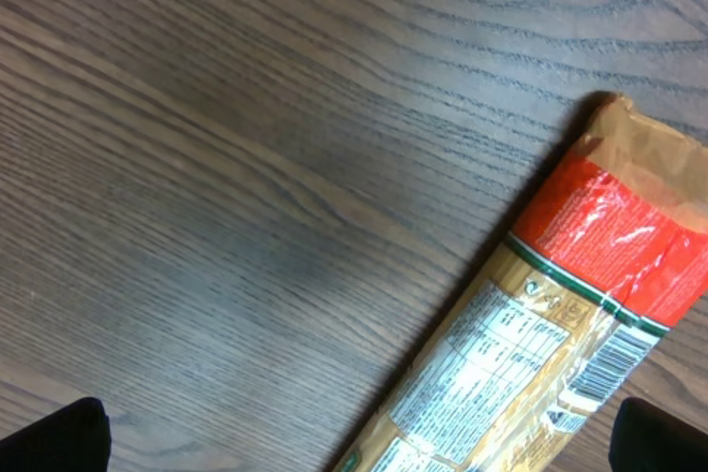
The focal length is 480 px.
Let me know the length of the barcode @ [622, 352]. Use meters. Roughly 0.038 m at its longest.
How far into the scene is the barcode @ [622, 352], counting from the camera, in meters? It's roughly 0.202 m from the lens.
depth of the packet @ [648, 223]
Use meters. Close to 0.178 m.
